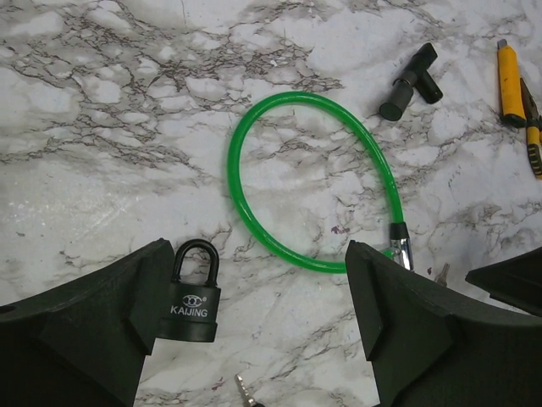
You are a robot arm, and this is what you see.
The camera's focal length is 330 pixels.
point (187,231) vs point (415,214) farther	point (415,214)
foreground pick, point (168,47) vs point (354,382)	point (168,47)
direct distance point (415,214)–point (423,312)	38.0 cm
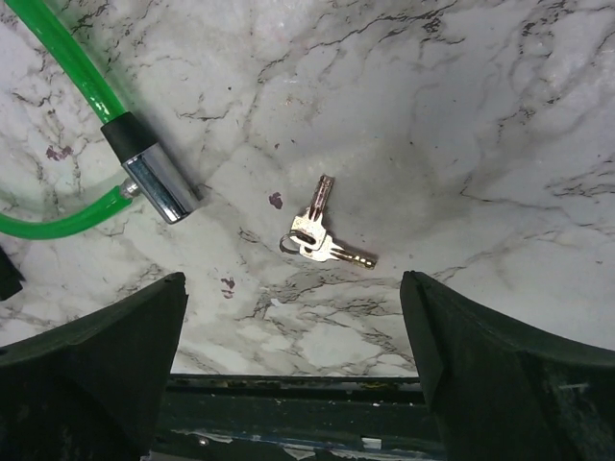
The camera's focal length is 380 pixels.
point (234,18) vs point (386,401) farther	point (386,401)
foreground pick, point (22,58) vs point (548,146)	point (548,146)
direct distance point (234,18)–point (401,122)	7.9 cm
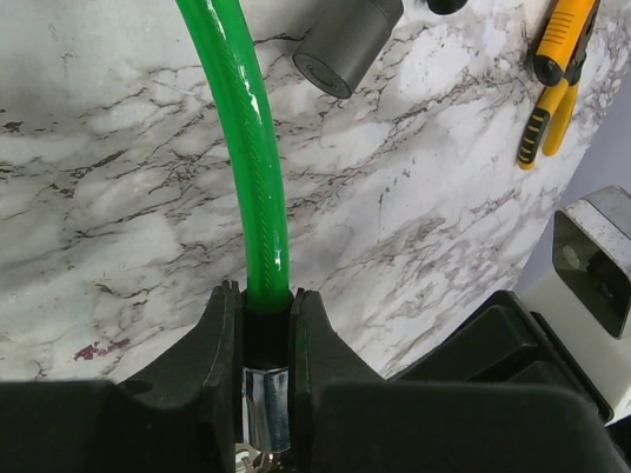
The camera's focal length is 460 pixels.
point (420,94) vs point (224,93) farther	point (420,94)
foreground pick, point (42,18) vs point (443,52)	point (42,18)
direct distance point (516,340)–point (224,93)	14.7 cm
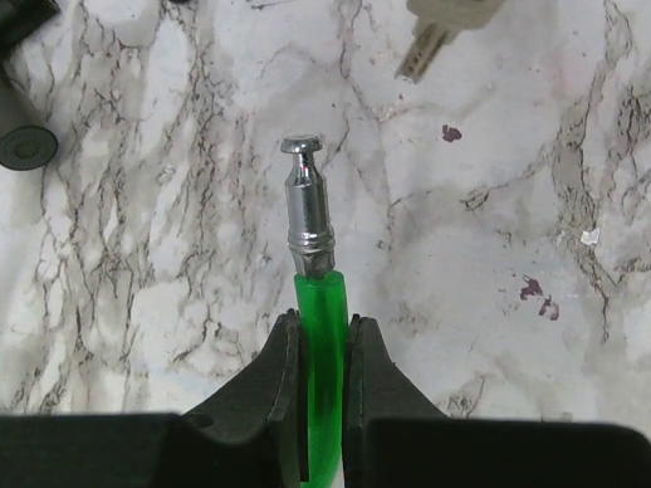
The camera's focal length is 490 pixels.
direct distance point (38,366)–point (169,313)	7.4 cm
